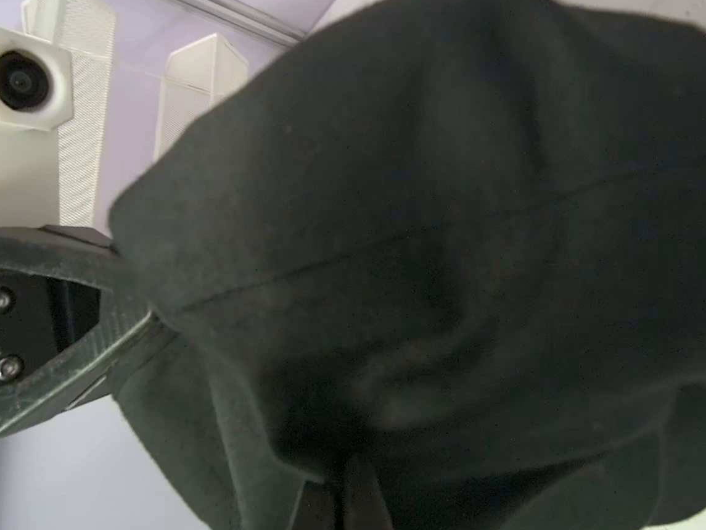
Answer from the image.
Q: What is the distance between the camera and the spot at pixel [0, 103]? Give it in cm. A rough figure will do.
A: Roughly 15 cm from the viewpoint.
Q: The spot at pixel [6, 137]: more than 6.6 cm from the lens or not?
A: yes
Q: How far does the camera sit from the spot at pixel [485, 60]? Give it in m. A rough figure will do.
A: Around 0.07 m.
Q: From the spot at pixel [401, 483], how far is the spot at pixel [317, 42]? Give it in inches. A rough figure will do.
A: Around 4 in.
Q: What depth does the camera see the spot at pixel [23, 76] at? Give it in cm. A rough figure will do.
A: Around 16 cm.
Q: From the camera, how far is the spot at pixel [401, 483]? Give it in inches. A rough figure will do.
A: Maybe 4 in.
